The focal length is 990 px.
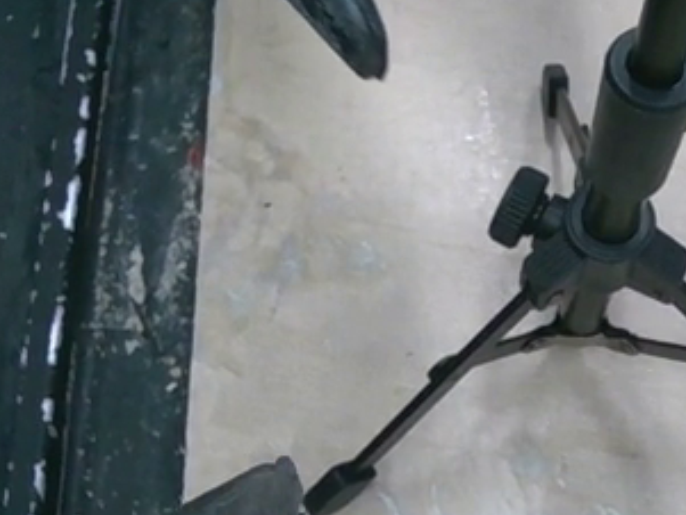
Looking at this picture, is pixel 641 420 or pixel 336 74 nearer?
pixel 641 420

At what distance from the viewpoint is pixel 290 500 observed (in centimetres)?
14.8

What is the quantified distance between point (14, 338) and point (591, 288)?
0.187 meters

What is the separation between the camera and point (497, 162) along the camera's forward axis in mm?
349

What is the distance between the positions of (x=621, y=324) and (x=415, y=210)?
0.081 meters

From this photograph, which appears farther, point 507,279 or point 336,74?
point 336,74

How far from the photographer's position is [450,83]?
364 millimetres

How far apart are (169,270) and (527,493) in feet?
0.457

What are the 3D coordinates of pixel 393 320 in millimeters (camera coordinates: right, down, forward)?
(18, 21, 332)

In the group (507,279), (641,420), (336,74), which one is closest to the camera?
(641,420)

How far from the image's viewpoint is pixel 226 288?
1.128ft

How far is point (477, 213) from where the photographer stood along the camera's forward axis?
1.125 ft

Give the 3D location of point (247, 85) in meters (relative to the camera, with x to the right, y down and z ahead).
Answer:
(-0.032, -0.062, 0.374)

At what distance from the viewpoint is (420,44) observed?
37.2 cm

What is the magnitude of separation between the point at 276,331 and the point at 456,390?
62 mm

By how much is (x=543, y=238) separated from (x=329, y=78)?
0.145 metres

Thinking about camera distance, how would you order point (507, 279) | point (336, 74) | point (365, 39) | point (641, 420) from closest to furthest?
point (365, 39) < point (641, 420) < point (507, 279) < point (336, 74)

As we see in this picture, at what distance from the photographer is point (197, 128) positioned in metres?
0.370

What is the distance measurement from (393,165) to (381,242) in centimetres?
3.0

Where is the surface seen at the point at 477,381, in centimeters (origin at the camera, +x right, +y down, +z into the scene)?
(4.4, 4.0, 32.1)

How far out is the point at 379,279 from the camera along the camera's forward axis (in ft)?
1.109

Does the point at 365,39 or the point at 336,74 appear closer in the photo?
the point at 365,39

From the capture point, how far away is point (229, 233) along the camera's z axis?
35.1cm
